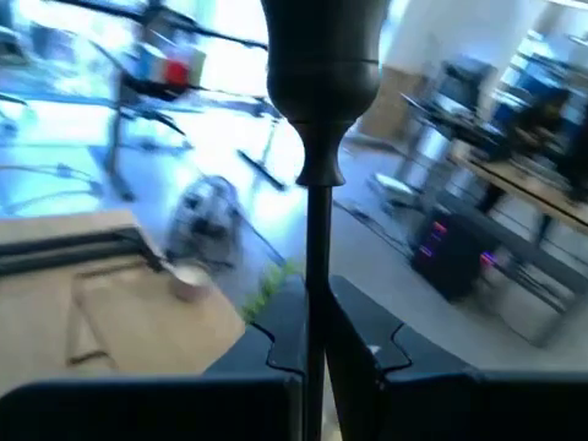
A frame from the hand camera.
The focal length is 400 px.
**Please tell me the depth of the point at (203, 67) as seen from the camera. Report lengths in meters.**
Roughly 2.45 m

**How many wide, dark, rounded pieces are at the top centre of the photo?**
One

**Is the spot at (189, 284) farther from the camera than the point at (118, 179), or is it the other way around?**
The point at (118, 179)

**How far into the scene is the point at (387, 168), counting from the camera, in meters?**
Roughly 4.74 m

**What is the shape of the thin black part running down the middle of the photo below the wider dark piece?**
It is long, thin and straight, like a rod.

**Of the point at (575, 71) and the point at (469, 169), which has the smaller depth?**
The point at (469, 169)

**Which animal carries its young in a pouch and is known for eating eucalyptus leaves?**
The koala carries its young in a pouch and eats eucalyptus leaves.

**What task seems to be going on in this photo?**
Holding or moving a dark, rod-like object

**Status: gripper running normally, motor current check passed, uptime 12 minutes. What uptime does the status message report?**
12 minutes

